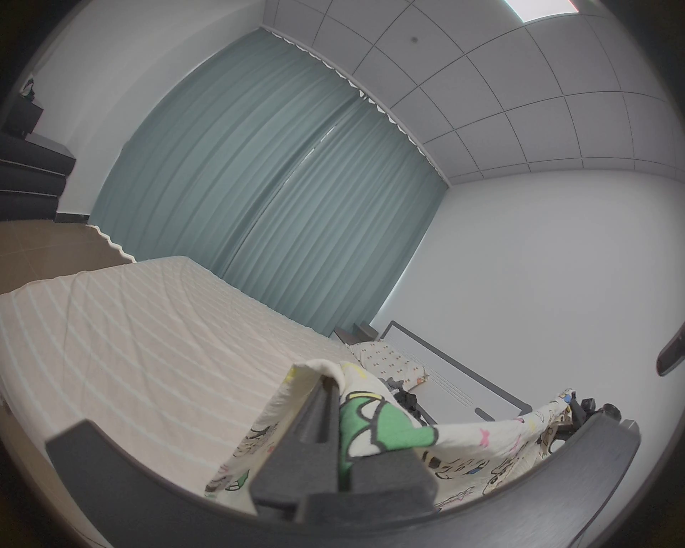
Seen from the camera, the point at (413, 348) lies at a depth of 4.9 feet.
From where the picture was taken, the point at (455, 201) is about 6.9 feet away.
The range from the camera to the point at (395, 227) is 6.9 feet.
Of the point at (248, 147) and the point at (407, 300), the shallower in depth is the point at (248, 147).
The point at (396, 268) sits 7.2 feet from the camera.
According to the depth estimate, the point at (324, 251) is 6.0 feet from the camera.
